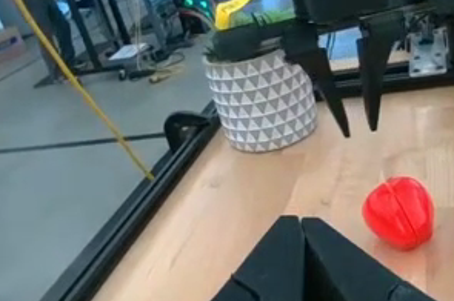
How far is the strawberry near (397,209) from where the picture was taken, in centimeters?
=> ~40.7cm
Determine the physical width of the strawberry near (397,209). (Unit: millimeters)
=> ~59mm
